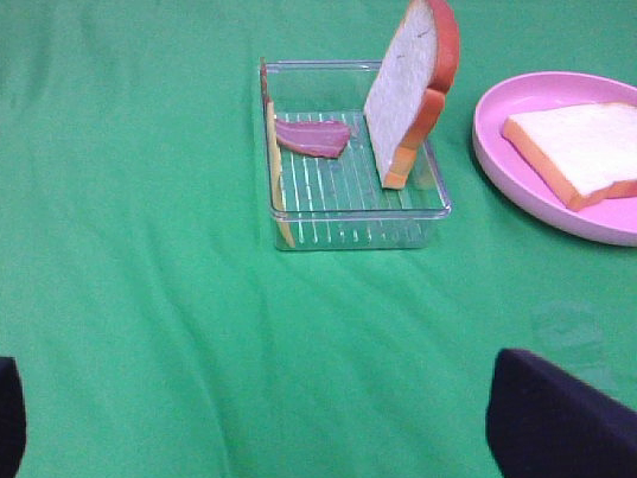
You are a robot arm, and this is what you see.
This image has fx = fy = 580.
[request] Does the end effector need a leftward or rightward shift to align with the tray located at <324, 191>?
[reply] Right.
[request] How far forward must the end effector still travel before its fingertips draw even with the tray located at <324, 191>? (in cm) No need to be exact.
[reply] Approximately 38 centimetres.
